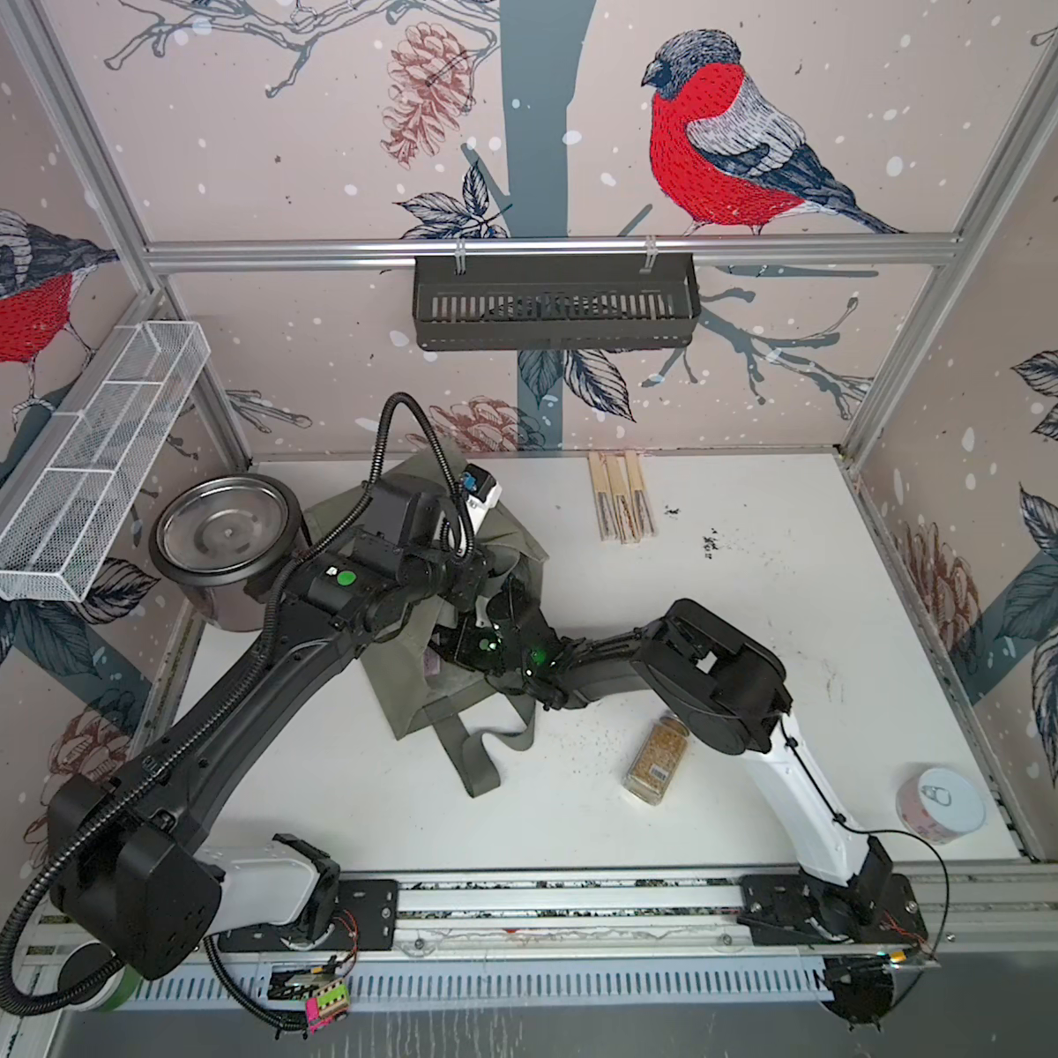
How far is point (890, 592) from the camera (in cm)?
103.9
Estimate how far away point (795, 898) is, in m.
0.752
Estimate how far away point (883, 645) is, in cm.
97.3
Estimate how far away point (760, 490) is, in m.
1.179
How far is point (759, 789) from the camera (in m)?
0.634
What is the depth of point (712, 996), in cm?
70.5
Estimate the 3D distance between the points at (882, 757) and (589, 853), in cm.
41.8
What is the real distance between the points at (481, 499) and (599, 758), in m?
0.426
